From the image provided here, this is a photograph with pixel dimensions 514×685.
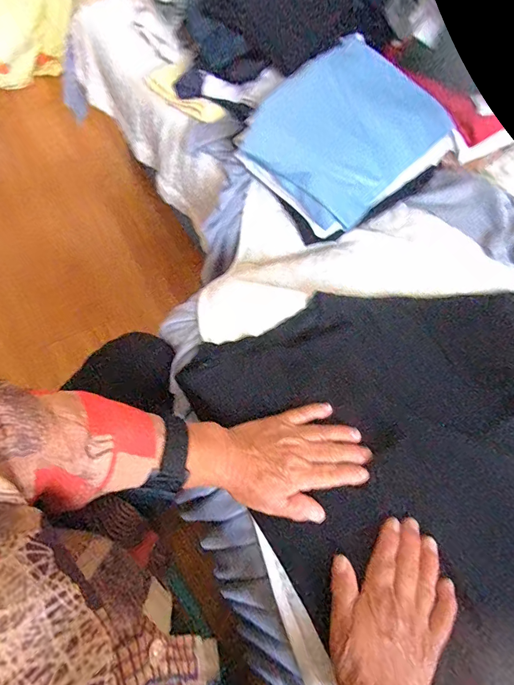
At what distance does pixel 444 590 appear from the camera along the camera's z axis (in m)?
0.348

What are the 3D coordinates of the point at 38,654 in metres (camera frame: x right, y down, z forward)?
(-0.105, 0.150, 0.181)

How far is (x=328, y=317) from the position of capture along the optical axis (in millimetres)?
460

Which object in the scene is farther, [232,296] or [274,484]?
[232,296]

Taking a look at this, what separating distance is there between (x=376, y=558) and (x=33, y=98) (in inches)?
73.70

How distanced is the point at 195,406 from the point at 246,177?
0.370m

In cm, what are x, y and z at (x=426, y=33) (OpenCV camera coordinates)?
(26.0, -47.6, 58.1)

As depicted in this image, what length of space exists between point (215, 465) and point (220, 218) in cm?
40.6

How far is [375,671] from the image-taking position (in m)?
0.293

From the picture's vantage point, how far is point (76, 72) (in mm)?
1004

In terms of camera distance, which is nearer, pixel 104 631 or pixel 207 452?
pixel 104 631

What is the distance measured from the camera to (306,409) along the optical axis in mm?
408

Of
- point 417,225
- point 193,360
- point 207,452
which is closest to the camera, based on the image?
point 207,452

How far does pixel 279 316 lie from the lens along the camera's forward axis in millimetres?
463

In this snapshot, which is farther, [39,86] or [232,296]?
[39,86]

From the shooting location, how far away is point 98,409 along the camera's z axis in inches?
12.17

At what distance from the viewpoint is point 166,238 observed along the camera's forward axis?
3.792ft

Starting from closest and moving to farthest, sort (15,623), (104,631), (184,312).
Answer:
1. (15,623)
2. (104,631)
3. (184,312)

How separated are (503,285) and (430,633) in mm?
419

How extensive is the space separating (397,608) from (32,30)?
6.352ft

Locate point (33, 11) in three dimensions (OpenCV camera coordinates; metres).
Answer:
(-0.789, -1.169, 1.334)

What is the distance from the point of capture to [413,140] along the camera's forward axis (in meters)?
0.540

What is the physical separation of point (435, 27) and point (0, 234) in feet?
3.849
